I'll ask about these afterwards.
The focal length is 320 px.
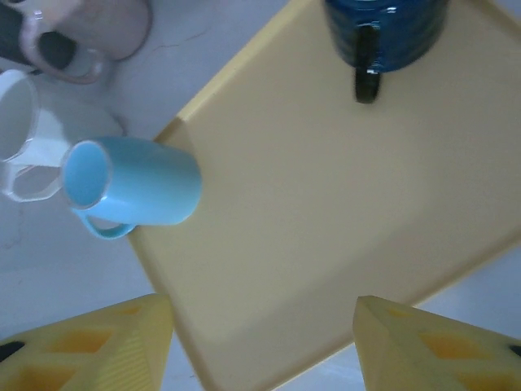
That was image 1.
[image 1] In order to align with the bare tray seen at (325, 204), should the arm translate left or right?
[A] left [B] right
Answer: B
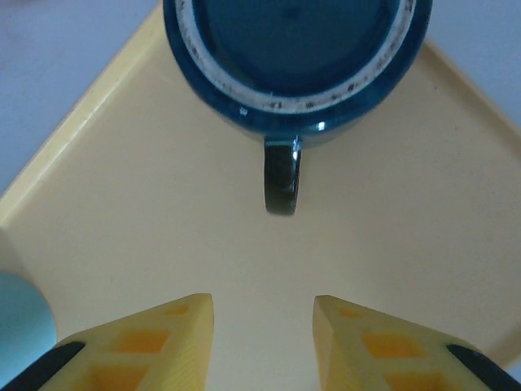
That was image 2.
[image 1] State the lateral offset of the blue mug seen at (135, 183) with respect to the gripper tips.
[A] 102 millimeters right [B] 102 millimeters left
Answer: B
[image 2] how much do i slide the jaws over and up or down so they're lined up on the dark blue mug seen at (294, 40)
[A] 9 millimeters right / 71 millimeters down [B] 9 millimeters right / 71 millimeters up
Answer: B
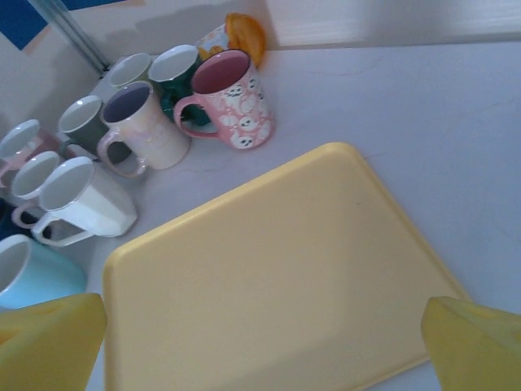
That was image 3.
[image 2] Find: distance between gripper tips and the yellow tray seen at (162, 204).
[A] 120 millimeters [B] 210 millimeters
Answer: A
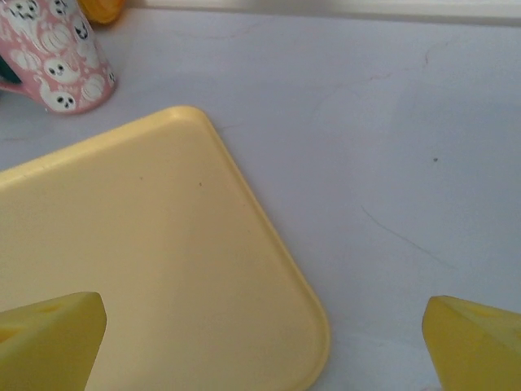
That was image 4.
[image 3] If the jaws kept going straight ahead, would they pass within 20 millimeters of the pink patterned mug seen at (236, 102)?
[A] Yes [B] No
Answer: B
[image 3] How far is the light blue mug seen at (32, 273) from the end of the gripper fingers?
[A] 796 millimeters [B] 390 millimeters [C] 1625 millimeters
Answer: B
